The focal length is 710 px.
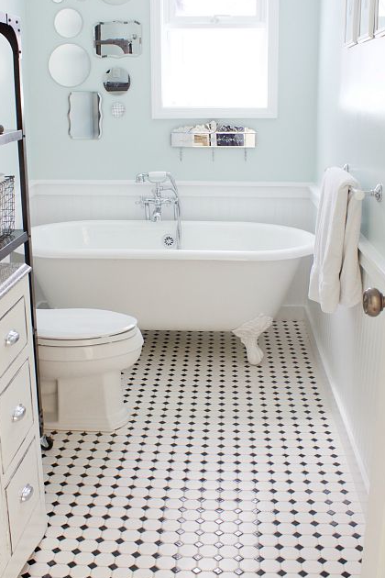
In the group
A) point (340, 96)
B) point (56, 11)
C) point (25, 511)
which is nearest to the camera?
point (25, 511)

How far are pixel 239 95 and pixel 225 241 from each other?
923mm

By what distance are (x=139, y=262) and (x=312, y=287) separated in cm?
94

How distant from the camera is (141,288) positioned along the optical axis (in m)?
3.64

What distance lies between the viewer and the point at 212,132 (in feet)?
14.0

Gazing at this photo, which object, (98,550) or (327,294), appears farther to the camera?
(327,294)

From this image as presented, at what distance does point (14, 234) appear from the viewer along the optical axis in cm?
256

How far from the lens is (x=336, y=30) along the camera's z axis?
3.49 m

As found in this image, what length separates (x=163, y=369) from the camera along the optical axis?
3772 mm

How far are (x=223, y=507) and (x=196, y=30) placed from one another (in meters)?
2.93

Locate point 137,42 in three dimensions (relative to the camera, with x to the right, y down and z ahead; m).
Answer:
(-0.33, -1.48, 4.19)

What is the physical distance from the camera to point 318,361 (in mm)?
3818

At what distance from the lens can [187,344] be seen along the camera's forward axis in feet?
13.5

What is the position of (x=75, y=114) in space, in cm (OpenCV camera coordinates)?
(-72, -108, 432)

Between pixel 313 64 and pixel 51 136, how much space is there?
5.42 feet

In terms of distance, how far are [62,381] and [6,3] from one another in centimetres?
216

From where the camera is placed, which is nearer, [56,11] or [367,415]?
[367,415]

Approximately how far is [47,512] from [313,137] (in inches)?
108

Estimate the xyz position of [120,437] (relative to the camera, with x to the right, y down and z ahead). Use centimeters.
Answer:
(-31, 63, 306)

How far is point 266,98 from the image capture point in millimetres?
4290

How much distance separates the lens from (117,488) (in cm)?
269

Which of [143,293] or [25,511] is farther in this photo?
[143,293]

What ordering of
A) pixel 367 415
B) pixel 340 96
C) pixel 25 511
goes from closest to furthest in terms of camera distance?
1. pixel 25 511
2. pixel 367 415
3. pixel 340 96
